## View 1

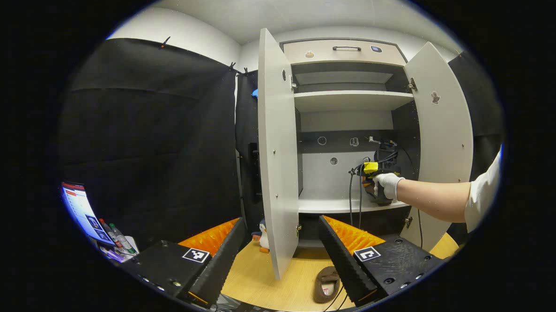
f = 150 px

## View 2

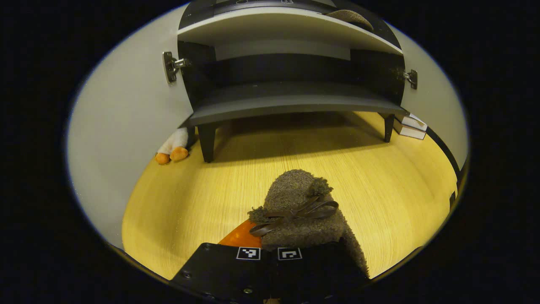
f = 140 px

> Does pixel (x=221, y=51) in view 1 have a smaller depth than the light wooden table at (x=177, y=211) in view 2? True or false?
false
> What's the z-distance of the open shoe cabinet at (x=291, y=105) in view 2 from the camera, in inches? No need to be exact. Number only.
8
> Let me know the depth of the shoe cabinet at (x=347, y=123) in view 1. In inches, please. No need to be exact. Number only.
29
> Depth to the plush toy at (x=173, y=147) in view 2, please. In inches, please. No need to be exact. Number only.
12
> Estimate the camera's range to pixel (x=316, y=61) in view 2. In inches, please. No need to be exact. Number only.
13
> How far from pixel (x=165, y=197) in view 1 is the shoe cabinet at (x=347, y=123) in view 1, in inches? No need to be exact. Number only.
46
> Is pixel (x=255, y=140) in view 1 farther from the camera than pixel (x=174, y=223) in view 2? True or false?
true
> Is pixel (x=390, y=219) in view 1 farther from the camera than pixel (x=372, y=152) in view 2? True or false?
true
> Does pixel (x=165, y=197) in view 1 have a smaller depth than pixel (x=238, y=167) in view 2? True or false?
false
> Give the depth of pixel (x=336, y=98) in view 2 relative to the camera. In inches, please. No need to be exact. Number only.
8
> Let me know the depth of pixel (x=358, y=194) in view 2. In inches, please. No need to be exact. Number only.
7
